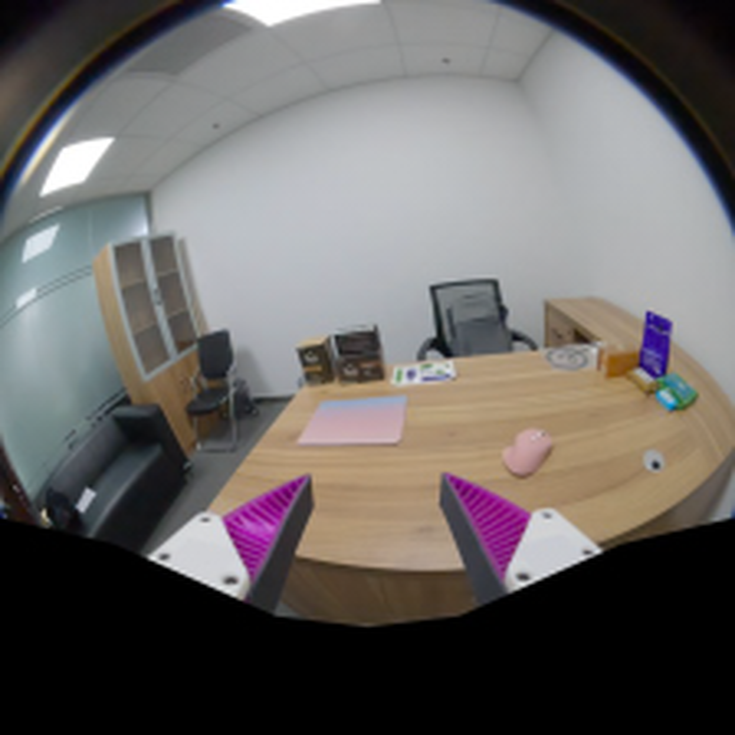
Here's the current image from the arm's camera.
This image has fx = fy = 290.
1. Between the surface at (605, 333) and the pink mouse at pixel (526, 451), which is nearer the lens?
Looks like the pink mouse at pixel (526, 451).
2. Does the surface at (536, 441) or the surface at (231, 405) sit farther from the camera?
The surface at (231, 405), by depth.
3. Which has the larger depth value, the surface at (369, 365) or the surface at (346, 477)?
I'd go with the surface at (369, 365).
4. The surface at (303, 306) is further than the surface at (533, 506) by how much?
By about 184.7 cm.
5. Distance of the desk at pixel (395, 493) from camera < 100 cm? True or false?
True.
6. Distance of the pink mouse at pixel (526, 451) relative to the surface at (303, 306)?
I get 204.0 cm.
